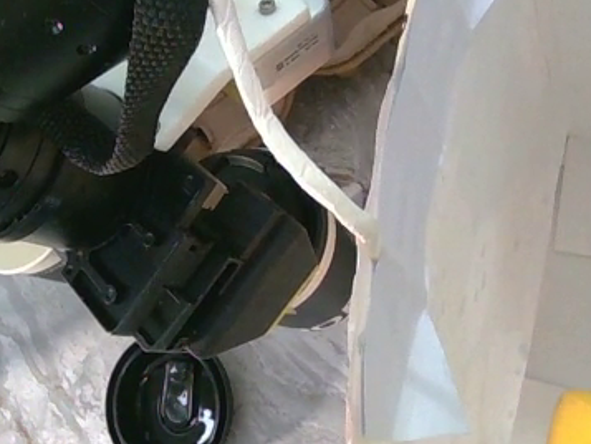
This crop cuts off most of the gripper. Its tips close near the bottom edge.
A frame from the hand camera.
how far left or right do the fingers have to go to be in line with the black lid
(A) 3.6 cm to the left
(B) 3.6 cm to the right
(A)
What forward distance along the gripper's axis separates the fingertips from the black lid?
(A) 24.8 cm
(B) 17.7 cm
(A)
